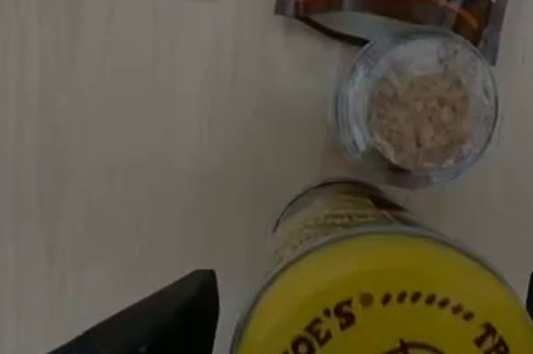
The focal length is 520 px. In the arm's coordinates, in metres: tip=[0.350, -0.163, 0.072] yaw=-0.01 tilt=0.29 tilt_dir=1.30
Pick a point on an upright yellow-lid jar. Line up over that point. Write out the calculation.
Upright yellow-lid jar: pixel (377, 353)
Spot straight below the gripper: (377, 296)
Offset right in the image ≈ -0.007 m
Offset up in the image ≈ 0.001 m
Image right, in the arm's axes = (cos(yaw), sin(yaw)) = (cos(-0.01), sin(-0.01)) = (1.000, -0.010)
Image up, in the arm's axes = (-sin(yaw), cos(yaw)) = (0.010, 1.000)
Move = offset right * image right + offset up * image up = -0.007 * (1.000, -0.010) + 0.001 * (0.010, 1.000) = (-0.007, 0.001) m
Target = tip + move = (0.350, -0.163) + (-0.007, 0.001) = (0.343, -0.162) m
Distance to move = sqrt((-0.007)^2 + 0.001^2) = 0.007 m
Lined up to begin with (within 0.02 m)? 0.007 < 0.02, so yes
